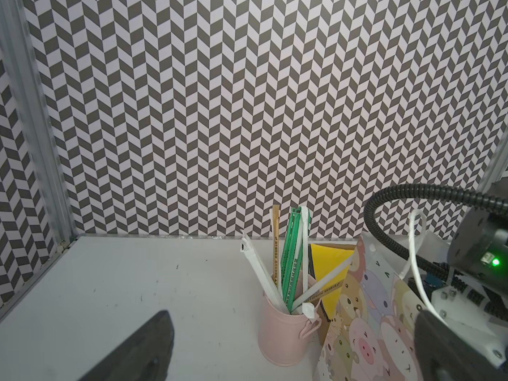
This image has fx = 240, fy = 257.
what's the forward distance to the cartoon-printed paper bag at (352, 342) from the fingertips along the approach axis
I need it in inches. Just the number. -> 4.4
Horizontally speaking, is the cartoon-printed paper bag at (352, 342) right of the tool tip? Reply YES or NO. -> YES
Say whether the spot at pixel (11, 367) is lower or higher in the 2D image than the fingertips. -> lower
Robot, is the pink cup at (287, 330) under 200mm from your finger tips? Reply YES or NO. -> NO
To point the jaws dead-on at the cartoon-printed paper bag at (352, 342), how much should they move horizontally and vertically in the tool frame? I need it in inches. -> 3.0 right, 7.6 down
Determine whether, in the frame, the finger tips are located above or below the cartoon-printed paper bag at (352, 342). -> above
